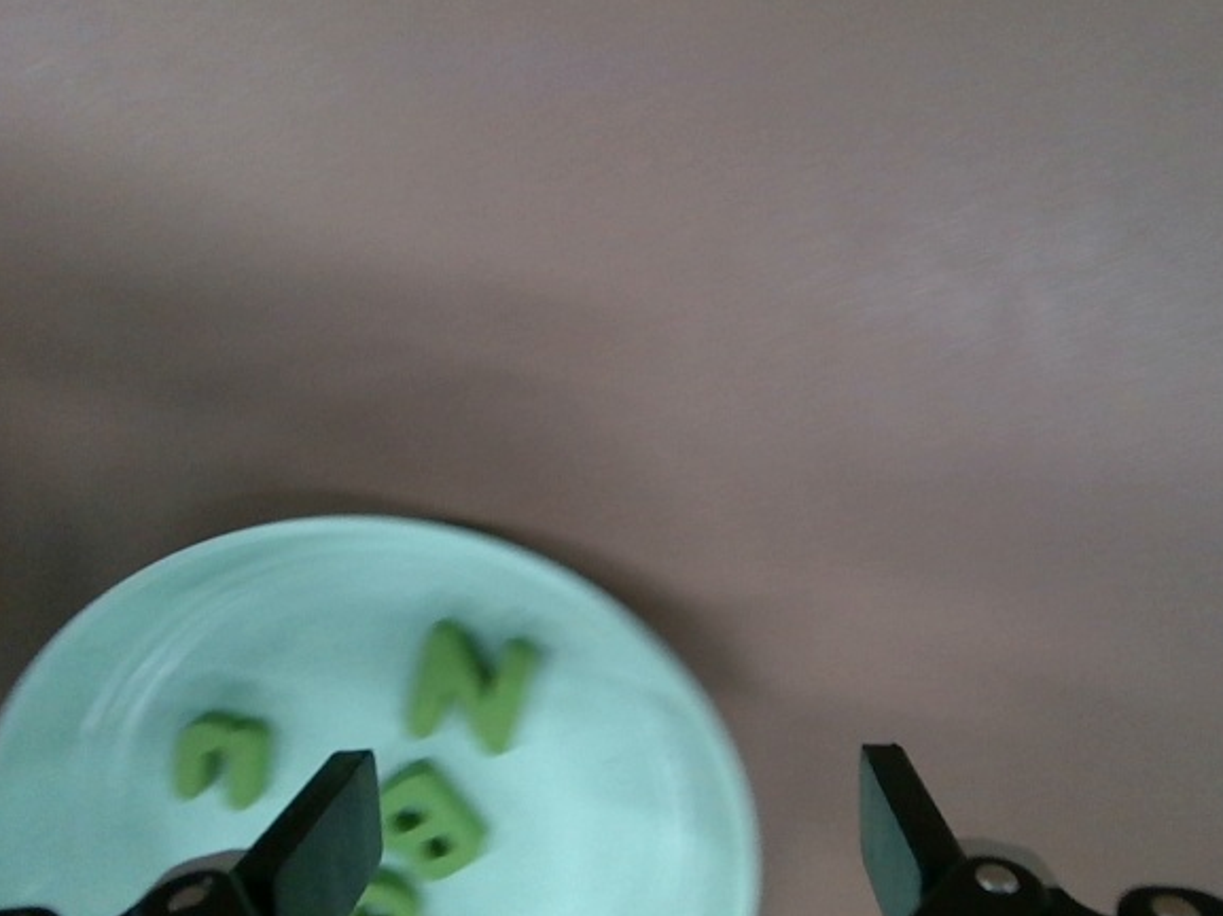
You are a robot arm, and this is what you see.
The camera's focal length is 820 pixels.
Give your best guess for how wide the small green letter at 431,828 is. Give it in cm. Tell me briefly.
That'd be about 3.1 cm.
